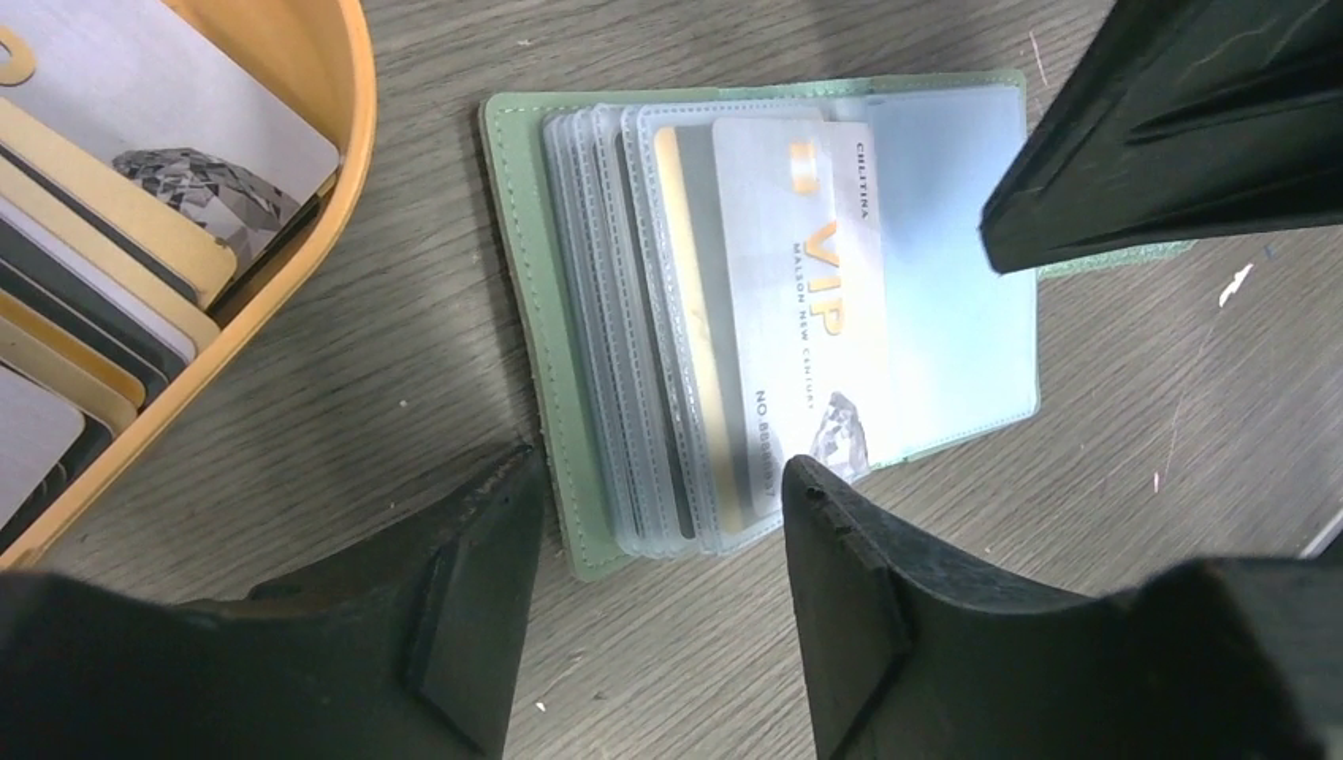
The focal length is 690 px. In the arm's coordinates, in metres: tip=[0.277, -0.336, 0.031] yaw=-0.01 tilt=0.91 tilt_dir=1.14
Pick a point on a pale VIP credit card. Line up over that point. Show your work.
Pale VIP credit card: pixel (795, 165)
Spot straight below the gripper: (660, 466)
Offset right in the picture ≈ 0.029 m
Offset up in the picture ≈ 0.065 m
Picture right, in the arm's axes = (cos(yaw), sin(yaw)) = (cos(-0.01), sin(-0.01)) = (1.000, -0.010)
Picture up, in the arm's axes = (-sin(yaw), cos(yaw)) = (0.010, 1.000)
Move = offset right · picture right + offset up · picture up = 0.029 · (1.000, -0.010) + 0.065 · (0.010, 1.000) = (0.030, 0.065) m
New position = tip + move = (0.277, -0.336) + (0.030, 0.065) = (0.307, -0.271) m
Distance to move = √(0.030² + 0.065²) = 0.072 m
Lined up before the move (within 0.02 m)? 0.072 ≥ 0.02, so no
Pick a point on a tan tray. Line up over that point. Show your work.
Tan tray: pixel (295, 40)
Spot straight below the gripper: (660, 466)
Offset right in the picture ≈ -0.068 m
Offset up in the picture ≈ 0.077 m
Picture right, in the arm's axes = (cos(yaw), sin(yaw)) = (cos(-0.01), sin(-0.01)) = (1.000, -0.010)
Picture up, in the arm's axes = (-sin(yaw), cos(yaw)) = (0.010, 1.000)
Move = offset right · picture right + offset up · picture up = -0.068 · (1.000, -0.010) + 0.077 · (0.010, 1.000) = (-0.067, 0.078) m
New position = tip + move = (0.277, -0.336) + (-0.067, 0.078) = (0.210, -0.258) m
Distance to move = √((-0.067)² + 0.078²) = 0.103 m
Lined up before the move (within 0.02 m)? 0.103 ≥ 0.02, so no
